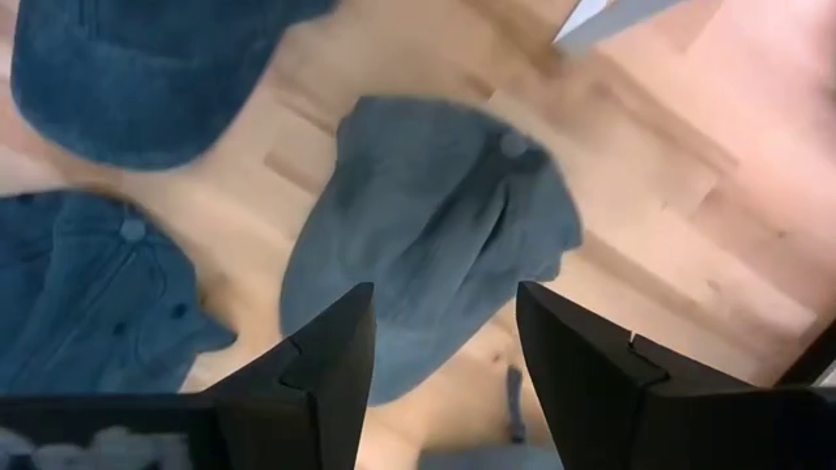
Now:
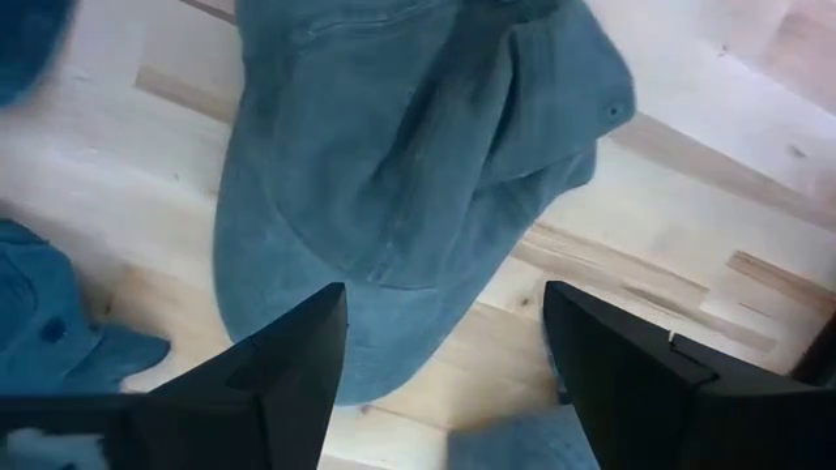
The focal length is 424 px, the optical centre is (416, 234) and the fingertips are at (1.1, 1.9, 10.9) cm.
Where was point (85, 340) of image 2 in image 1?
[196, 321]
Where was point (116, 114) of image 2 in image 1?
[246, 176]
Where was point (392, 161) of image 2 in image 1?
[419, 244]
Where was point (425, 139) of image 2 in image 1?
[442, 233]
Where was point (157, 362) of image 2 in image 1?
[226, 347]
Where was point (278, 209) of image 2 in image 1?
[338, 259]
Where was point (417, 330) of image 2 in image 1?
[414, 361]
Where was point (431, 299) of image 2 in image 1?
[428, 340]
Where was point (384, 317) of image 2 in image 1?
[394, 345]
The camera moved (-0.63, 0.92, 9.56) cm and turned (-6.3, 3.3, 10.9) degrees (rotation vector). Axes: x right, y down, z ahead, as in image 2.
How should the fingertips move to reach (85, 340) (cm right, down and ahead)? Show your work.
Match in image 1: (196, 321)
Lens distortion: small
Corrected for the turn = (196, 321) rotated by (6.3, -3.3, -10.9) degrees = (186, 318)
Parallax in x = 186 − 85 = 101 px
Pixels from centre = 186 − 416 = -230 px
Depth = (focal length × move right − pixels from centre × move ahead) / parallax = (424 × (-0.63) − (-230) × 9.56) / 101 = (-267.12 − (-2198.8)) / 101 = 1931.68 / 101 = 19.1 cm
Right of the camera ≈ -15.1 cm
Down from the camera ≈ 4.8 cm
From the fingertips = (right, down, depth) − fingertips = (-15.1, 4.8, 19.1) − (1.1, 1.9, 10.9) = (-16.2, 2.9, 8.2) cm
Would the fingertips close on that exact spot? no
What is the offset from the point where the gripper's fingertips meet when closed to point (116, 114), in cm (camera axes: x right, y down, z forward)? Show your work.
Match in image 1: (246, 176)
Lens distortion: small
Corrected for the turn = (246, 176) rotated by (6.3, -3.3, -10.9) degrees = (201, 163)
Parallax in x = 201 − 116 = 85 px
Pixels from centre = 201 − 416 = -215 px
Depth = (focal length × move right − pixels from centre × move ahead) / parallax = (424 × (-0.63) − (-215) × 9.56) / 85 = (-267.12 − (-2055.4)) / 85 = 1788.28 / 85 = 21.0 cm
Right of the camera ≈ -15.0 cm
Down from the camera ≈ -6.1 cm
From the fingertips = (right, down, depth) − fingertips = (-15.0, -6.1, 21.0) − (1.1, 1.9, 10.9) = (-16.1, -8.0, 10.1) cm
Would the fingertips close on that exact spot? no
